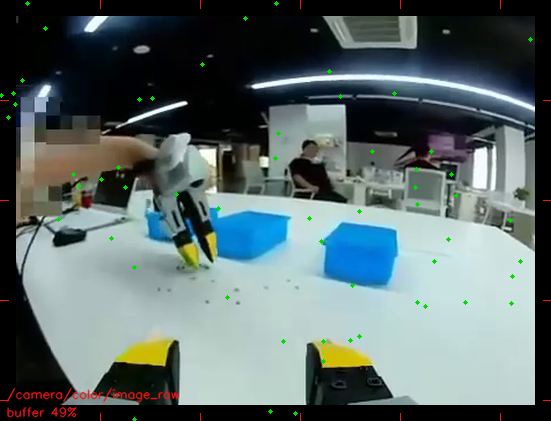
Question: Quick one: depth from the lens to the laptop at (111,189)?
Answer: ~0.8m.

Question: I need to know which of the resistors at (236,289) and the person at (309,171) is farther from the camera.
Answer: The person.

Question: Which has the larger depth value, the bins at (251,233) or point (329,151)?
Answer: Point (329,151).

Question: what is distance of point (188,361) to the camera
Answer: ~0.2m.

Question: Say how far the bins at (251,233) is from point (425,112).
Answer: ~5.5m.

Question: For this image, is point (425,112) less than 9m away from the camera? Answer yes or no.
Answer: Yes.

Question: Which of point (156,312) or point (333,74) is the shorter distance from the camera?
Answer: Point (156,312).

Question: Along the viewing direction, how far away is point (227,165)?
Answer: ~4.6m.

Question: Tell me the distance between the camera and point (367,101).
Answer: ~4.6m.

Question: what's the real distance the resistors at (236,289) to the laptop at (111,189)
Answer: ~0.7m.

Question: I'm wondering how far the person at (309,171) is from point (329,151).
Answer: ~1.3m.

